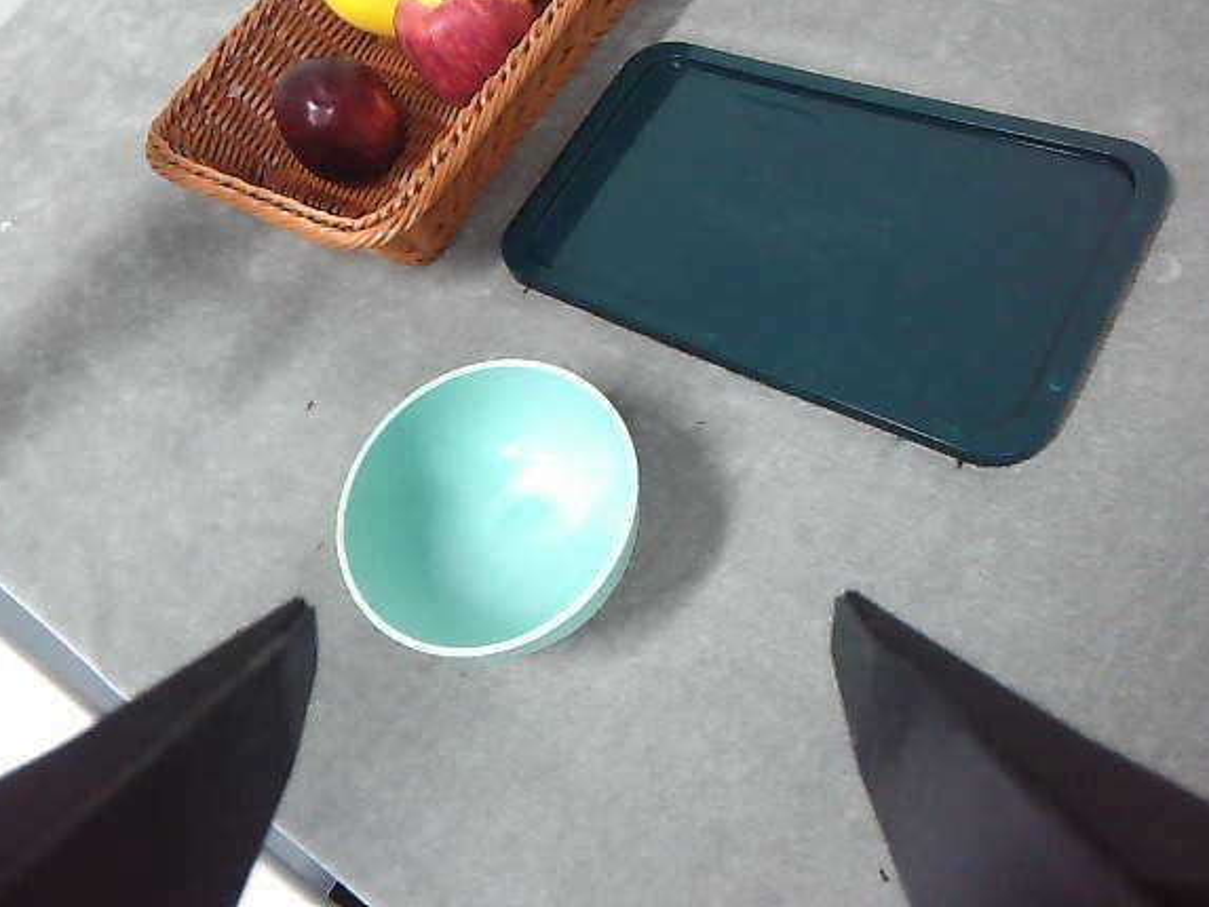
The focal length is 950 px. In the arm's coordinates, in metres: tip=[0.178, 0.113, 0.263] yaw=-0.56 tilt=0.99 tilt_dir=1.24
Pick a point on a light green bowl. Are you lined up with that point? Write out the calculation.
Light green bowl: pixel (490, 507)
Where the gripper would land if lowered vertically: (804, 871)
Error right in the picture ~ -0.116 m
Error up in the picture ~ 0.145 m
Picture right, in the arm's axes = (cos(yaw), sin(yaw)) = (cos(-0.56), sin(-0.56)) = (0.847, -0.531)
Picture up, in the arm's axes = (-sin(yaw), cos(yaw)) = (0.531, 0.847)
Move = error right * picture right + error up * picture up = -0.116 * (0.847, -0.531) + 0.145 * (0.531, 0.847) = (-0.021, 0.184) m
New position = tip + move = (0.178, 0.113) + (-0.021, 0.184) = (0.157, 0.297) m
Length of the move = sqrt((-0.021)**2 + 0.184**2) = 0.185 m
Lined up (within 0.02 m)? 0.185 >= 0.02, so no
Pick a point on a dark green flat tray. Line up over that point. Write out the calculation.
Dark green flat tray: pixel (842, 243)
Where the gripper would land if lowered vertically: (804, 871)
Error right in the picture ~ 0.051 m
Error up in the picture ~ 0.250 m
Picture right, in the arm's axes = (cos(yaw), sin(yaw)) = (cos(-0.56), sin(-0.56)) = (0.847, -0.531)
Picture up, in the arm's axes = (-sin(yaw), cos(yaw)) = (0.531, 0.847)
Move = error right * picture right + error up * picture up = 0.051 * (0.847, -0.531) + 0.250 * (0.531, 0.847) = (0.176, 0.185) m
New position = tip + move = (0.178, 0.113) + (0.176, 0.185) = (0.354, 0.298) m
Length of the move = sqrt(0.176**2 + 0.185**2) = 0.255 m
Lined up before moving (within 0.02 m)? 0.255 >= 0.02, so no
